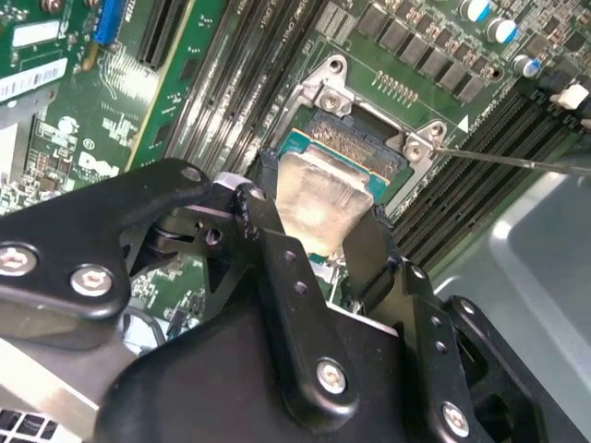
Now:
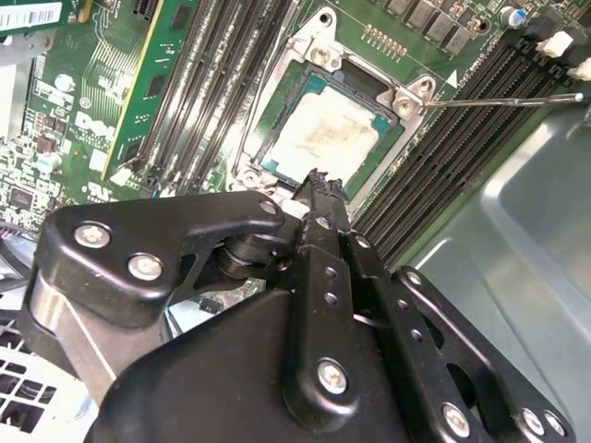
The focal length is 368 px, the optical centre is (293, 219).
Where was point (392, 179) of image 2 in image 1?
[401, 219]
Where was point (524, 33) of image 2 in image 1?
[539, 85]
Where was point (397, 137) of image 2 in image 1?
[406, 180]
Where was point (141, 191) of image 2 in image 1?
hidden
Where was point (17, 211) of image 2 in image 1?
hidden
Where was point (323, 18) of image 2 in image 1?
[333, 65]
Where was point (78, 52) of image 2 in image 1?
[83, 94]
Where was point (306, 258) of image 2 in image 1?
on the gripper
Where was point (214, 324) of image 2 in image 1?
on the gripper
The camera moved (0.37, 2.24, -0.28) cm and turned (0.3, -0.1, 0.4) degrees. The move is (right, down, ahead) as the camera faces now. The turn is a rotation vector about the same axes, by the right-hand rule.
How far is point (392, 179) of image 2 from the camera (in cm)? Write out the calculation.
Same point in image 1: (401, 219)
Lens distortion: small
With the camera's turn undone = (401, 219) rotated by (-0.3, 0.1, -0.4) degrees = (402, 220)
Parallax in y = 220 - 179 = 41 px
Pixels from centre = 220 - 219 = 1 px
Depth = (focal length × move down - pixels from centre × move ahead) / parallax = (368 × 2.24 - 1 × (-0.28)) / 41 = (824.32 - (-0.28)) / 41 = 824.6 / 41 = 20.1 cm
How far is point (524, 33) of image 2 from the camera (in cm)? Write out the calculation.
Same point in image 1: (539, 85)
Lens distortion: small
With the camera's turn undone = (539, 85) rotated by (-0.3, 0.1, -0.4) degrees = (539, 85)
Parallax in y = 85 - 33 = 52 px
Pixels from centre = 85 - 219 = -134 px
Depth = (focal length × move down - pixels from centre × move ahead) / parallax = (368 × 2.24 - (-134) × (-0.28)) / 52 = (824.32 - 37.52) / 52 = 786.8 / 52 = 15.1 cm
